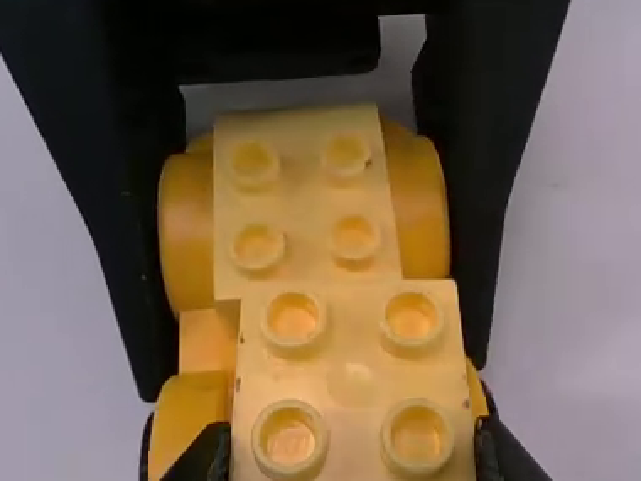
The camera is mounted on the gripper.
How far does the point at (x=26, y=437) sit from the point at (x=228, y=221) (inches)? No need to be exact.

roughly 3 in

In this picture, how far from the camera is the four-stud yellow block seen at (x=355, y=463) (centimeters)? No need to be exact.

9 cm from the camera.

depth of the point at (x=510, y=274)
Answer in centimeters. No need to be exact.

Approximately 15 cm.

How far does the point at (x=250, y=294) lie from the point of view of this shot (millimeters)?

Its depth is about 99 mm.

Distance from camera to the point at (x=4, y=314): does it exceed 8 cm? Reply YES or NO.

YES

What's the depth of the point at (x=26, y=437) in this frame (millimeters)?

About 142 mm from the camera.

